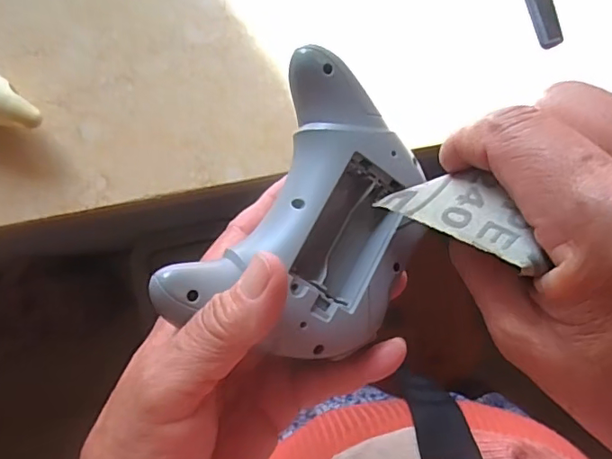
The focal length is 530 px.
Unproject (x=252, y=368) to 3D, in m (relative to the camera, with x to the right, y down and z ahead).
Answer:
(-0.024, 0.062, 0.236)

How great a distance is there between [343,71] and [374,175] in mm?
47

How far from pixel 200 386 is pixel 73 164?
204 mm

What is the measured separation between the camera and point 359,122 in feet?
0.76

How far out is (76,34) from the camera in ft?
1.09

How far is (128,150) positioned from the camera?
1.098ft

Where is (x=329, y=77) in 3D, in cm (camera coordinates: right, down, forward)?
(1.0, -6.4, 22.3)

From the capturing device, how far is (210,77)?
1.136ft

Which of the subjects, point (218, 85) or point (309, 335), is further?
point (218, 85)

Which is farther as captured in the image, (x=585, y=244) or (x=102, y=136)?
(x=102, y=136)

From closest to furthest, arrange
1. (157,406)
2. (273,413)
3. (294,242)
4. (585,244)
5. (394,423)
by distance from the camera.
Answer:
(585,244), (157,406), (294,242), (273,413), (394,423)

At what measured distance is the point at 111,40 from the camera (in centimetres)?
33.6

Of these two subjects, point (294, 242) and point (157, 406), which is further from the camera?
point (294, 242)

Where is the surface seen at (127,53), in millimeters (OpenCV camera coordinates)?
(-114, -112, 337)

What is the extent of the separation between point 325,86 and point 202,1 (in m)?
0.17

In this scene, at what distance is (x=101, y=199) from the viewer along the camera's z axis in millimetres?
332

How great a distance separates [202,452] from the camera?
0.20 m

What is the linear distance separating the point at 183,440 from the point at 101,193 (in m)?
0.19

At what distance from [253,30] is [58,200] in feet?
0.54

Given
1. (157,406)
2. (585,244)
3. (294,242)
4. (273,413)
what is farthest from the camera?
(273,413)

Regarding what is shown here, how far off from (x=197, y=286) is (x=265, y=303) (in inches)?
1.20

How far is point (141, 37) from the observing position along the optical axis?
13.33 inches

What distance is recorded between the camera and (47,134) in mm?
327
